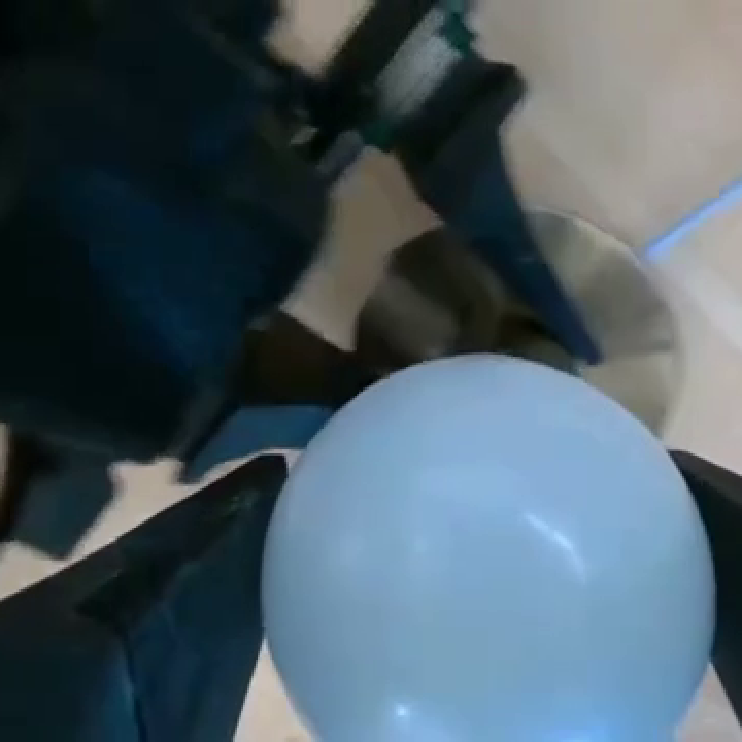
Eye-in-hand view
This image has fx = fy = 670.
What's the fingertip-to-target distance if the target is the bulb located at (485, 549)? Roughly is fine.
approx. 3 cm
